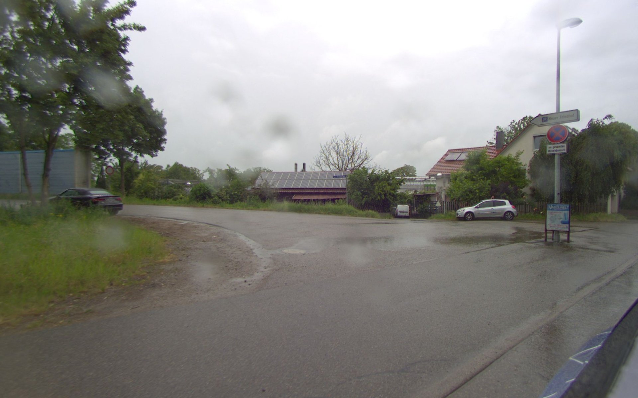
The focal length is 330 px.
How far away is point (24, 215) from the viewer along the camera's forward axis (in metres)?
11.1

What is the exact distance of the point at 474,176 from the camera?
1203 inches

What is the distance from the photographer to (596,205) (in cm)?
2441

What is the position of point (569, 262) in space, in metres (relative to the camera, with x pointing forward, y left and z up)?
(7.29, -5.63, -1.44)

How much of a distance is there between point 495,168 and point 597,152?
706cm

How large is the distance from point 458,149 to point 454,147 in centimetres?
92

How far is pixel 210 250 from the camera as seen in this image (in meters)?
8.11

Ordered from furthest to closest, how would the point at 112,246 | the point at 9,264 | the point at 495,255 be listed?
the point at 495,255 > the point at 112,246 > the point at 9,264

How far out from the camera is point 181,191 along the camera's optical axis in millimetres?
36868

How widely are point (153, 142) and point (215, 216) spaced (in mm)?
15930

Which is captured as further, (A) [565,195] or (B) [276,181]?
(B) [276,181]

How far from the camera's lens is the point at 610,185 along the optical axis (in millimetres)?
23310

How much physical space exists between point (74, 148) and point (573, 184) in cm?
4063

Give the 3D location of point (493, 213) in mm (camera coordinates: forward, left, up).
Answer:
(23548, -12785, -1237)

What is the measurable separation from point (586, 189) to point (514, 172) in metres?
4.64

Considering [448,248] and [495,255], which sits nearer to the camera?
[495,255]

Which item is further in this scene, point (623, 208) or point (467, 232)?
point (623, 208)

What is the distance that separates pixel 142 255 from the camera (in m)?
6.85

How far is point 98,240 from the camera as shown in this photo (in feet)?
21.3

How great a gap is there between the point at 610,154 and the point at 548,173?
390 cm

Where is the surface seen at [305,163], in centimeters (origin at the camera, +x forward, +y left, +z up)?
(4855, 135, 457)

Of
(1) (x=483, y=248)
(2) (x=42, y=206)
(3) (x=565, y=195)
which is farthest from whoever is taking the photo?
(3) (x=565, y=195)

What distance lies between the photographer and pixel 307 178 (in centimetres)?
3451
